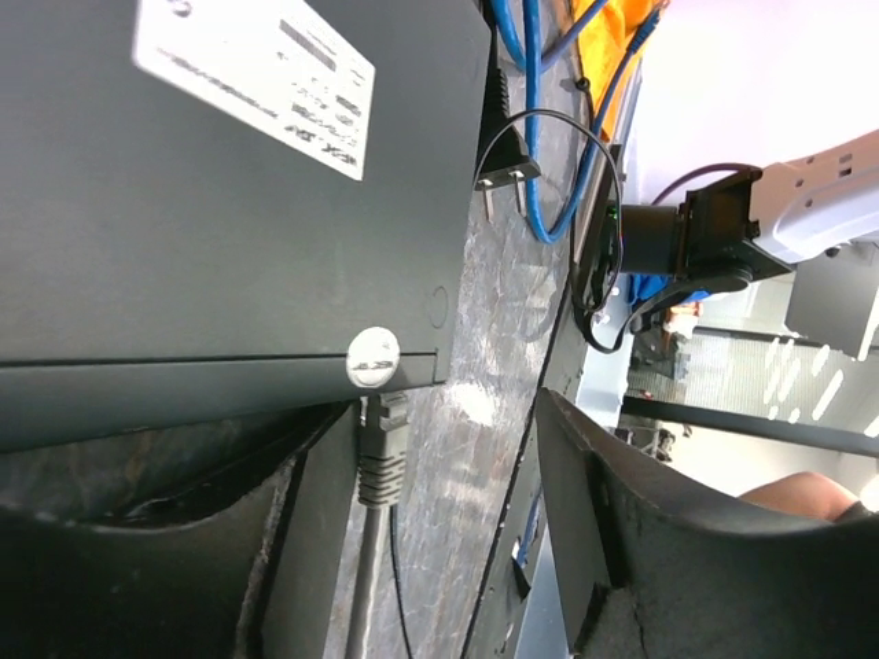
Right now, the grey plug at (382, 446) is 21 millimeters from the gripper tips.
